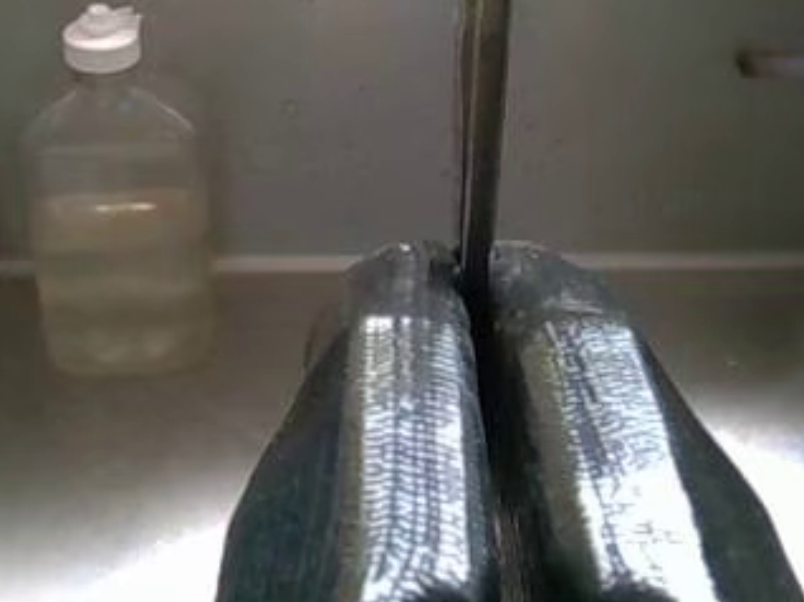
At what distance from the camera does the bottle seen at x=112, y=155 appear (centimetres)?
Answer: 41.3 cm
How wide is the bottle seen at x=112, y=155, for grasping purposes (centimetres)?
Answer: 7.3 cm
